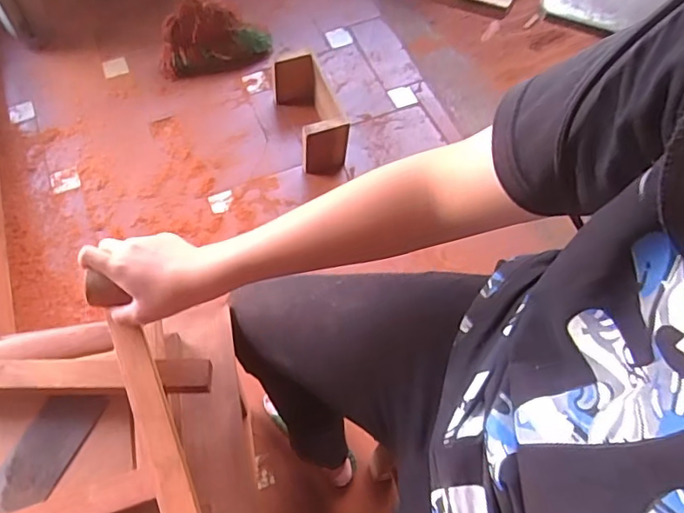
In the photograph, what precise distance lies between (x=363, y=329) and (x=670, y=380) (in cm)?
31.7

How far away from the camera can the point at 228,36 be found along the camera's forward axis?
1.584 m

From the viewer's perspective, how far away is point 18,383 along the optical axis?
0.537 m

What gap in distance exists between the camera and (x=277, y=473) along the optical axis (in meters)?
1.045

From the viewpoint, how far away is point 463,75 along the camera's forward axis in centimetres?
168.4

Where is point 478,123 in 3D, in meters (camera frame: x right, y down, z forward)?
(0.376, -0.370, 1.569)

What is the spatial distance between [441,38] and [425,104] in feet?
0.883

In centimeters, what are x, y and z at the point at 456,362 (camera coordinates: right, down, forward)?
(9.8, 9.3, 47.2)

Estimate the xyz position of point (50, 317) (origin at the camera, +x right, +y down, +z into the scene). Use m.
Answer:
(-0.690, 0.145, 1.180)

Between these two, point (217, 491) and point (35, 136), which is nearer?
point (217, 491)

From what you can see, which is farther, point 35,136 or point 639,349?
point 35,136

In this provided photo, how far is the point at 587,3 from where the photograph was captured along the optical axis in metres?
0.565

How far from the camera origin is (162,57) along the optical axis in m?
1.574

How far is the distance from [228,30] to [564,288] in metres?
1.497

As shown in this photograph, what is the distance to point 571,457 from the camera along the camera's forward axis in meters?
0.316

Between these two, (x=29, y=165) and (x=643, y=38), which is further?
(x=29, y=165)

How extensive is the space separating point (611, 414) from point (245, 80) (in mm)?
1504

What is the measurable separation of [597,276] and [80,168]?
1.437 m

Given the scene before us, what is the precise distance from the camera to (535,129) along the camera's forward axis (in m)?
0.343

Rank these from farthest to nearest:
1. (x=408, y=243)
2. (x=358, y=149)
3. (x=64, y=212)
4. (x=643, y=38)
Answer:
1. (x=358, y=149)
2. (x=64, y=212)
3. (x=408, y=243)
4. (x=643, y=38)

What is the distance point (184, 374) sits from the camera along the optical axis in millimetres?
556

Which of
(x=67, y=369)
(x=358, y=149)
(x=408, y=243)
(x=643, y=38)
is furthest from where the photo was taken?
(x=358, y=149)

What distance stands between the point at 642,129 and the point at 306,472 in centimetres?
94.8
